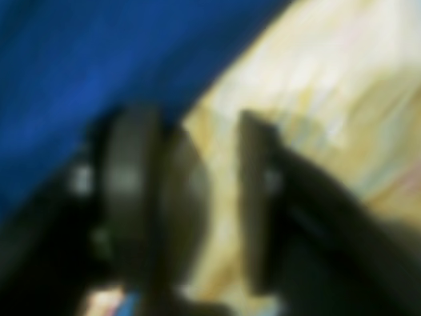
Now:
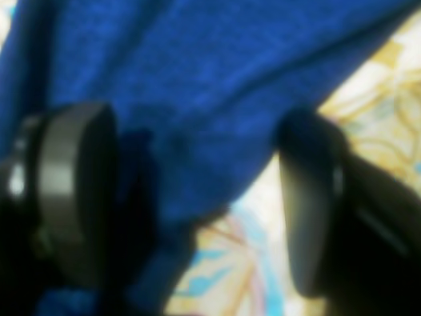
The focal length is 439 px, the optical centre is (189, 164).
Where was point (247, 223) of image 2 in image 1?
hidden
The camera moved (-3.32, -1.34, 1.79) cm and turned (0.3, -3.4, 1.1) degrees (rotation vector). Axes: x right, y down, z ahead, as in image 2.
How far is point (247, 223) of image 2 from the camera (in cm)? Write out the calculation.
In image 1: hidden, so can't triangulate
Estimated depth ≈ 11.9 cm
